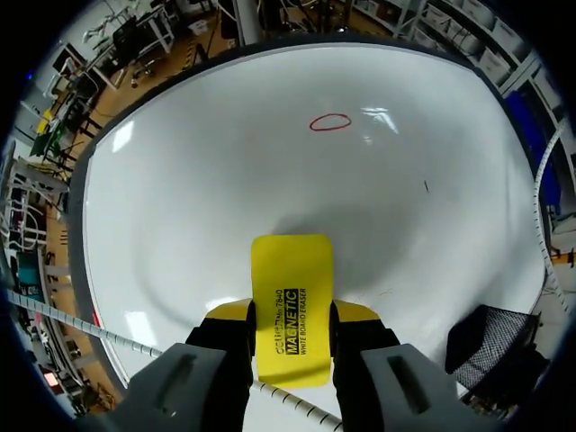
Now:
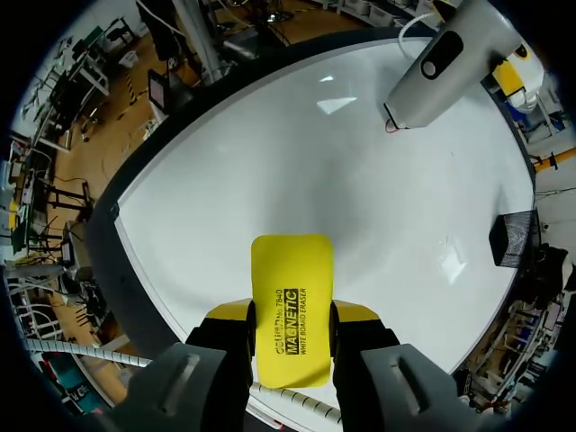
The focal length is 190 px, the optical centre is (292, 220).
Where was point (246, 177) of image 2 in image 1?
[154, 150]
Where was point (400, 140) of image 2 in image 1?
[326, 142]
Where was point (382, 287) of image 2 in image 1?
hidden
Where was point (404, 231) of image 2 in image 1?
hidden
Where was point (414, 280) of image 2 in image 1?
hidden
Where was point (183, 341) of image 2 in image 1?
[86, 266]
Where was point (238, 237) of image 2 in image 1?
[130, 197]
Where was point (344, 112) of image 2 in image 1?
[266, 101]
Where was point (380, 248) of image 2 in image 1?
[223, 266]
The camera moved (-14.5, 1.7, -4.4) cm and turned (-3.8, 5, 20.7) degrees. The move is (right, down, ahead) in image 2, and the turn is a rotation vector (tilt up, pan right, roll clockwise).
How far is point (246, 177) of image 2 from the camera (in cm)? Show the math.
Same point in image 1: (154, 150)
Lens distortion: too large to triangulate
Depth by eye ≈ 19.0 cm
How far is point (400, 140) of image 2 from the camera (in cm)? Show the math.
Same point in image 1: (326, 142)
Lens distortion: too large to triangulate
Depth by eye ≈ 19.5 cm
